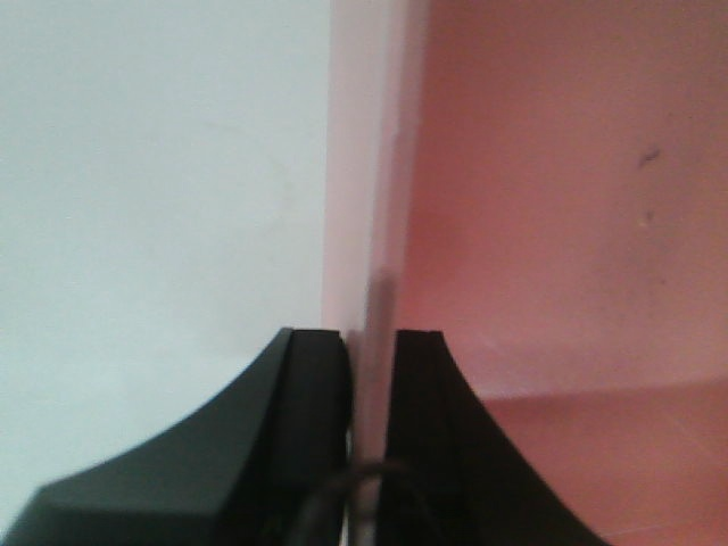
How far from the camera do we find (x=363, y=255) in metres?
0.196

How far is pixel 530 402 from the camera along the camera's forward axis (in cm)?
21.8

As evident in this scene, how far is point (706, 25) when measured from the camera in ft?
0.556

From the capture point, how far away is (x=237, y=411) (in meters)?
0.084

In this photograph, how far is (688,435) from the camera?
22.1 centimetres

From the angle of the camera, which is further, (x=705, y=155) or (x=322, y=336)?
(x=705, y=155)

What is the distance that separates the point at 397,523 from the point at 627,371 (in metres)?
0.162

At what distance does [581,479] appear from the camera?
232mm

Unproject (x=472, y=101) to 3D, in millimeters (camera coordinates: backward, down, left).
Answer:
(-172, -45, -37)

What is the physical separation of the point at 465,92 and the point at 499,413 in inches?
4.96

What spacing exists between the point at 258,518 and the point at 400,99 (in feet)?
0.465

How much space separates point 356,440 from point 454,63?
0.414 ft

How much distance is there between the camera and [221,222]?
200 mm

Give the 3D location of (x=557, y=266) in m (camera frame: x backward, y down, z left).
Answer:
(-0.180, 0.006, -0.066)

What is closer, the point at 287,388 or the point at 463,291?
the point at 287,388

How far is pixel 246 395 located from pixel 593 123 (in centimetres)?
13.3

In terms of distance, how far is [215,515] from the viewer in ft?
0.178

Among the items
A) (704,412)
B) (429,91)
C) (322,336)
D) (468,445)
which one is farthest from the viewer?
(704,412)

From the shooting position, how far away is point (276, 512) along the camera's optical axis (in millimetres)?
75

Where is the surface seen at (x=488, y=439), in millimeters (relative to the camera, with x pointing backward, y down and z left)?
(-83, 28, -20)

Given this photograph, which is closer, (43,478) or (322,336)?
(322,336)

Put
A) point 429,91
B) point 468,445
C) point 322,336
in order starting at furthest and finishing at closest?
point 429,91, point 322,336, point 468,445

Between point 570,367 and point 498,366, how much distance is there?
0.025 meters
